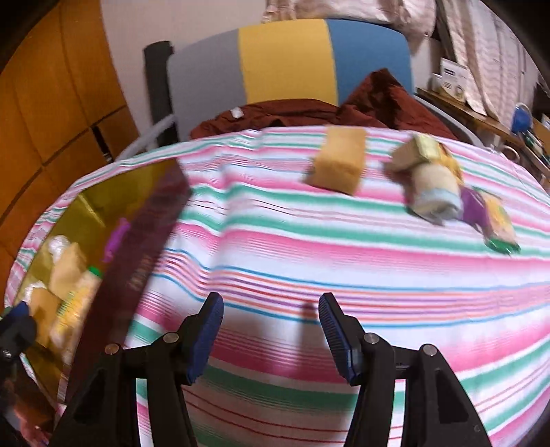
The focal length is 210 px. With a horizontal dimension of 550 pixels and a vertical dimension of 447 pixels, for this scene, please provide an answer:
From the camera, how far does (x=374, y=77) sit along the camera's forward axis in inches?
18.91

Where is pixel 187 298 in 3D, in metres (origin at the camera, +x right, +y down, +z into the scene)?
(-0.066, 0.047, 0.156)

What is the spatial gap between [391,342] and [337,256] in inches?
3.14

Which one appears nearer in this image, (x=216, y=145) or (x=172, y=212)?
(x=172, y=212)

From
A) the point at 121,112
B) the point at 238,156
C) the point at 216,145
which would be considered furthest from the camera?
the point at 121,112

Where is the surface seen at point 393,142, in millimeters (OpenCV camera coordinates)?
(213, -169, 289)

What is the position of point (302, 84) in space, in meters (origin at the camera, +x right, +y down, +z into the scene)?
(0.131, -0.630, 0.672)

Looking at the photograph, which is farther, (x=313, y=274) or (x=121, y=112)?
(x=121, y=112)

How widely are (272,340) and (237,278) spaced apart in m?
0.056

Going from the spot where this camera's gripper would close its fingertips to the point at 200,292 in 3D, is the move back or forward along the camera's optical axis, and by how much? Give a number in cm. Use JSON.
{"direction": "forward", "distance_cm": 3.4}

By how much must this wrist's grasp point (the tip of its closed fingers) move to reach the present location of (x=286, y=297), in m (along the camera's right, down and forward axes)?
(0.011, 0.004, 0.016)

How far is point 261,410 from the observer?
0.095m

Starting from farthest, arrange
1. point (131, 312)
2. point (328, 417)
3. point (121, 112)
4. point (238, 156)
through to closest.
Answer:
point (121, 112)
point (238, 156)
point (131, 312)
point (328, 417)

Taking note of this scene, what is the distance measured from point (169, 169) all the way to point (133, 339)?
0.169 m

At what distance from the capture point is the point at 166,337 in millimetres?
72

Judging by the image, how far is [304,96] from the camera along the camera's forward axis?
0.706 m

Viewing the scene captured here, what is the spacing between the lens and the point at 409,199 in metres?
0.196

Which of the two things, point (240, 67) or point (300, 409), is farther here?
point (240, 67)

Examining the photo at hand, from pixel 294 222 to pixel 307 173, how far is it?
0.284 ft

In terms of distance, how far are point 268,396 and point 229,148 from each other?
0.333m

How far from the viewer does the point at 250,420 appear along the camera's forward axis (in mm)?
91

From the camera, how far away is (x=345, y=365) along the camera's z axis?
0.217 ft

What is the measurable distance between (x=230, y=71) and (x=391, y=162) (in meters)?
0.815

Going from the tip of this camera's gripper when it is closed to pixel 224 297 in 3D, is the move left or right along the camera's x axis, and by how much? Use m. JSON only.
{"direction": "left", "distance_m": 0.035}

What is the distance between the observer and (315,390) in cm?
9.9

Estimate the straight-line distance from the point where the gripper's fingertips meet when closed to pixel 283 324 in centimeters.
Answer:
2.1

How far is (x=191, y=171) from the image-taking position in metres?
0.294
